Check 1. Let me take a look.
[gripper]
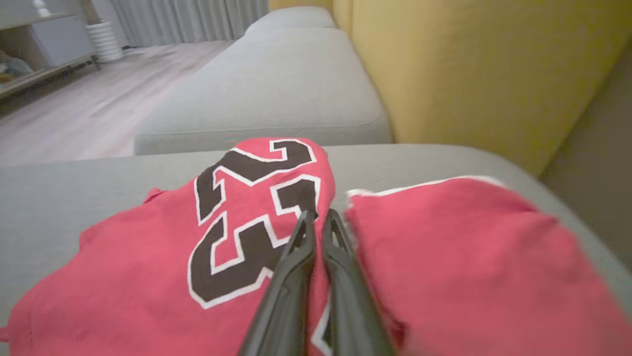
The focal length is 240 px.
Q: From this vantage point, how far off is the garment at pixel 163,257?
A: I'd estimate 14.9 cm.
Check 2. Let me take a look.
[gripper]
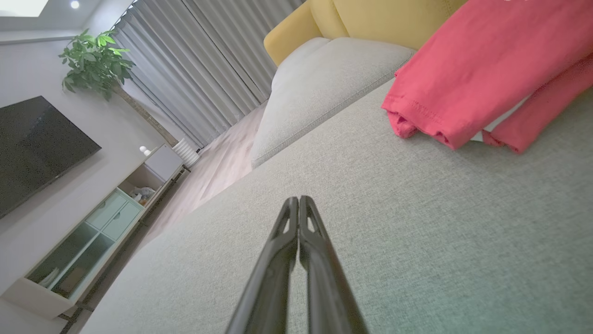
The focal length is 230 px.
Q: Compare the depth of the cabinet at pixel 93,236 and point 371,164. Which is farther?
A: I think the cabinet at pixel 93,236.
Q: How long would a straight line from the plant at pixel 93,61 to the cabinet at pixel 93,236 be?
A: My estimate is 203.5 cm.
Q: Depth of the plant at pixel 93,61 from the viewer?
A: 246.3 cm, roughly.
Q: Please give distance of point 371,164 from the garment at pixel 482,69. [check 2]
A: Around 11.9 cm, point to point.
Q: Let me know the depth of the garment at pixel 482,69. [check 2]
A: Maybe 18.2 cm.
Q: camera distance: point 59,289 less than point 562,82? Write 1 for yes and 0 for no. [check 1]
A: 1
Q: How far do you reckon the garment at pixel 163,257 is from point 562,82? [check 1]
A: 56.0 cm or so.
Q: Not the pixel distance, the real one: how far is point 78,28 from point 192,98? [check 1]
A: approx 271.7 cm
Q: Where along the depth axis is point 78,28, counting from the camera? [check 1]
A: 203.4 cm from the camera.
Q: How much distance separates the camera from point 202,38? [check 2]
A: I'd say 316.8 cm.
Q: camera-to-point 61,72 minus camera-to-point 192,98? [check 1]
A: Point 61,72 is 172.2 cm farther back.
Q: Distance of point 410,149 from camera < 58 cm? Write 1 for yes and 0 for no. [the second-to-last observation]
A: 1
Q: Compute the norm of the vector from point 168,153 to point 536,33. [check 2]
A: Best guess: 330.9 cm.
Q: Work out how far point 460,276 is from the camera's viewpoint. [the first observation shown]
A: The camera is 13.8 cm from point 460,276.
